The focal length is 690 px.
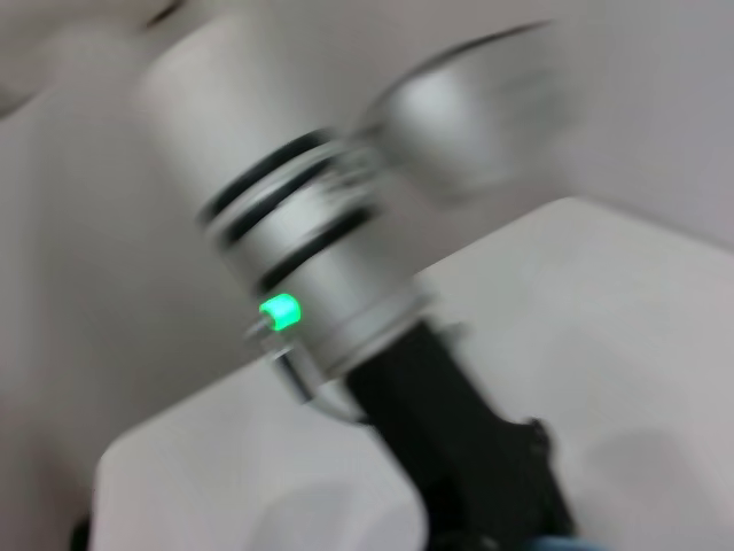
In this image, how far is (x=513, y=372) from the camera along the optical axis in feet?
1.869

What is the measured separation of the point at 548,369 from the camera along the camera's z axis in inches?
21.79

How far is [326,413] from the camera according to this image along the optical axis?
60.4 cm

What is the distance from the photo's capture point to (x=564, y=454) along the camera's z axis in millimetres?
470

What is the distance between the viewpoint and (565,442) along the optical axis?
47.8cm
